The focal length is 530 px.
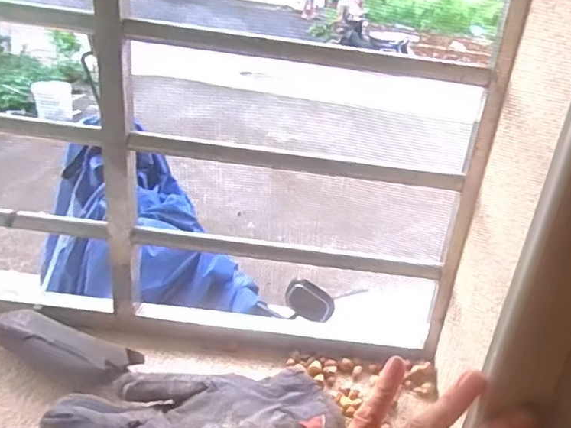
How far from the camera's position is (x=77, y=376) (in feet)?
1.96

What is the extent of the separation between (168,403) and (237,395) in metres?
0.07

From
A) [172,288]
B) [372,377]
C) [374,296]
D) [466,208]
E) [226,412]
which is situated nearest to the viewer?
[226,412]

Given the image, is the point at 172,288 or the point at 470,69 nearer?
the point at 470,69

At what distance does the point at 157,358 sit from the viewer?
65.7 centimetres

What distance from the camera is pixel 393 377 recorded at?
32.0 cm

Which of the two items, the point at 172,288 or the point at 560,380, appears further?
the point at 172,288

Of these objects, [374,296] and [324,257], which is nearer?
[324,257]

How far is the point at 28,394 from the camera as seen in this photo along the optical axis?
23.25 inches

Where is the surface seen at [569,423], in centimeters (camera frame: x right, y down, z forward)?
(17.4, 12.9, 30.9)

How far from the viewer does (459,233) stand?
0.58 metres

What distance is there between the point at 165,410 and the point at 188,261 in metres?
0.51

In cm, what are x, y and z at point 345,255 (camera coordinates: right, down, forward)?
(7.4, 5.1, 64.2)

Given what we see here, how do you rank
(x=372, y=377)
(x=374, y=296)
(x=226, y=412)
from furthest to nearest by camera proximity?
1. (x=374, y=296)
2. (x=372, y=377)
3. (x=226, y=412)

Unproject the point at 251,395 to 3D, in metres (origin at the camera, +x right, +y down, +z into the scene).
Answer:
(-0.032, 0.181, 0.537)

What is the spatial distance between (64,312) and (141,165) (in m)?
0.57

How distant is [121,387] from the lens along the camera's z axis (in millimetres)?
536

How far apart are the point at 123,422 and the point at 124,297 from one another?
0.22 metres

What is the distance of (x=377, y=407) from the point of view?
0.31m

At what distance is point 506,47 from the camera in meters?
0.49

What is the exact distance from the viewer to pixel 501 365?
293mm

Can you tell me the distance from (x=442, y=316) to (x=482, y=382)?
1.087ft

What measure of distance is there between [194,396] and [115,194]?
9.31 inches
